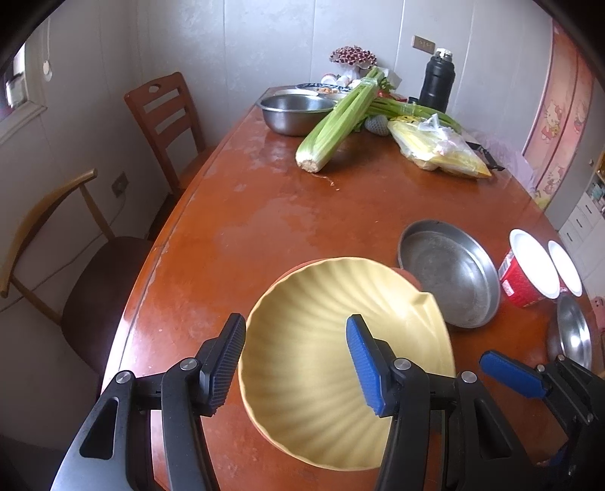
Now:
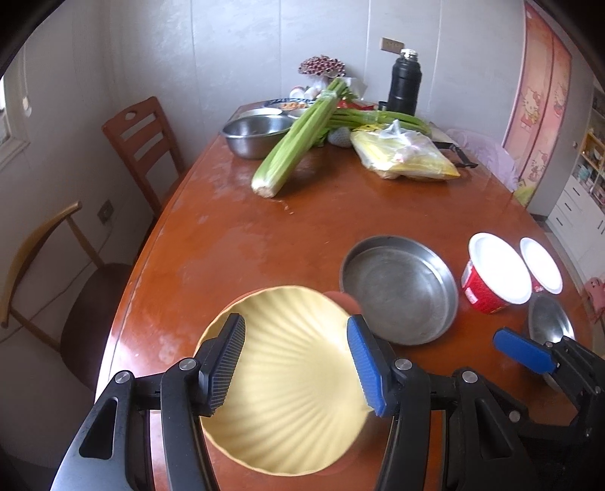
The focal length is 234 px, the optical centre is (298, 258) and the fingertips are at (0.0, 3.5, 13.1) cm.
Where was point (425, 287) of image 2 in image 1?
[469, 276]
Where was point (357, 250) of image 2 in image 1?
[409, 231]
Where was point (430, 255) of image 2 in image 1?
[474, 245]
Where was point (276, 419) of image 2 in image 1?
[322, 400]
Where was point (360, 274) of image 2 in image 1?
[411, 256]
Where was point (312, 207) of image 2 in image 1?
[357, 187]
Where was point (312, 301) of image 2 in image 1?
[377, 275]
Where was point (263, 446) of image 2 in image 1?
[305, 431]
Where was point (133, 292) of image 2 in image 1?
[158, 259]
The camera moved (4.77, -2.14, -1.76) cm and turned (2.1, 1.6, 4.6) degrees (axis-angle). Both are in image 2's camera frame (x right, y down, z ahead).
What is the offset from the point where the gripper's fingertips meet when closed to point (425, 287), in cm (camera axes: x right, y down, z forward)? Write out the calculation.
In image 1: (469, 276)
Lens distortion: too large to triangulate
Depth by eye ≈ 24.4 cm
Right of the camera ≈ 15.0 cm
Down from the camera ≈ 3.5 cm
From the fingertips = (right, down, depth) − fingertips = (15.0, 3.5, 24.4) − (0.0, 3.5, 13.1) = (15.0, 0.0, 11.3) cm
Between the fingers? no
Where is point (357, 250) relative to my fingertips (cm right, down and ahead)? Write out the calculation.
In image 1: (409, 231)
Lens distortion: too large to triangulate
Depth by eye ≈ 25.9 cm
Right of the camera = (x − centre x) × depth / focal length = (357 − 298) × 25.9 / 234 = 6.5 cm
Down from the camera = (y − centre y) × depth / focal length = (250 − 258) × 25.9 / 234 = -0.9 cm
From the fingertips = (right, down, depth) − fingertips = (6.5, -0.9, 25.9) − (0.0, 3.5, 13.1) = (6.5, -4.4, 12.8) cm
Between the fingers? no
